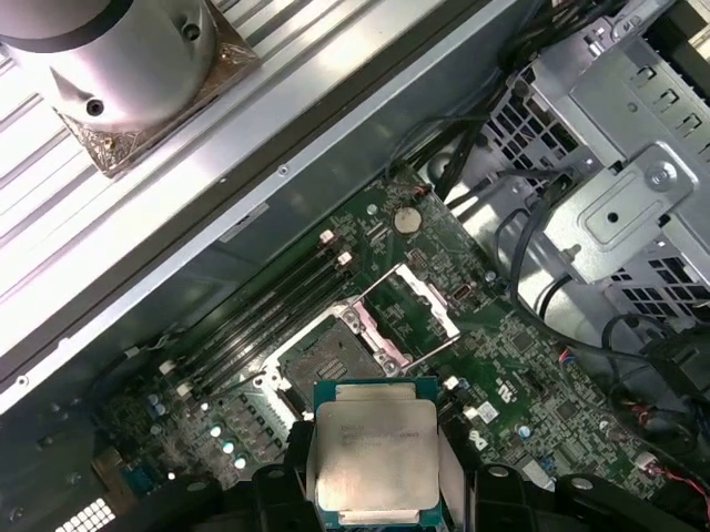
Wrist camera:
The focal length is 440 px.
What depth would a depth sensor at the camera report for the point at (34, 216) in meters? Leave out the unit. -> 0.362
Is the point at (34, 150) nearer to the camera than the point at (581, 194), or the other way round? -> point at (581, 194)
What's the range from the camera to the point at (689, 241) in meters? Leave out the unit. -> 0.247
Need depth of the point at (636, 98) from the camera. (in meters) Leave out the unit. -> 0.250
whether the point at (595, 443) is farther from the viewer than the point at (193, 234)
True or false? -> True.
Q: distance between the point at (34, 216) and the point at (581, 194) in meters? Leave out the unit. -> 0.409
